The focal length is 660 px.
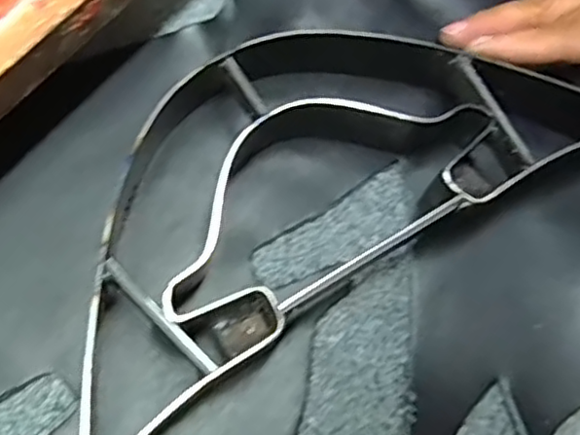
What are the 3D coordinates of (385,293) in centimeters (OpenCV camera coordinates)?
(4.1, 3.3, 30.5)

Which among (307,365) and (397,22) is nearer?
(307,365)

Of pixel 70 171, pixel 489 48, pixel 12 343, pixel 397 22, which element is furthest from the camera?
pixel 397 22

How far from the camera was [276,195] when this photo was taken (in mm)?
312

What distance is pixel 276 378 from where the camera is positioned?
27.9 cm

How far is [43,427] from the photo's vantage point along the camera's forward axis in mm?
259

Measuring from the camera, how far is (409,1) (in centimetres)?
36.8

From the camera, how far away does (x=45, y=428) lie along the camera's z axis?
25.9cm

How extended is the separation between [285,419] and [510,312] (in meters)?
0.11

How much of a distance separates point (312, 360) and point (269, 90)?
136 millimetres

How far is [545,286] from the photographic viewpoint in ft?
1.03

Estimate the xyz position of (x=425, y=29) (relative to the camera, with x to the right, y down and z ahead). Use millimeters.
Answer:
(69, -98, 359)

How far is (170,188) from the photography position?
0.997 ft

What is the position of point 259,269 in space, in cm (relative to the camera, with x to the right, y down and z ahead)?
(-1.4, 2.3, 29.8)

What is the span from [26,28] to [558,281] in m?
0.25

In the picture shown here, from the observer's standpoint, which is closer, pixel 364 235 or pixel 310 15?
pixel 364 235

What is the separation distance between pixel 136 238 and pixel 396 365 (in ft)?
0.41

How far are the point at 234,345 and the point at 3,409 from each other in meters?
0.10

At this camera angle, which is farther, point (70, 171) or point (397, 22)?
point (397, 22)

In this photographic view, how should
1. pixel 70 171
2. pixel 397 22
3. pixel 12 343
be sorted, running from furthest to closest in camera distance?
1. pixel 397 22
2. pixel 70 171
3. pixel 12 343

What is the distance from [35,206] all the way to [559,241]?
0.778 feet

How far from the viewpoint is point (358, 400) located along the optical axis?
0.935 feet

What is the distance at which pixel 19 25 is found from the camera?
24.6cm
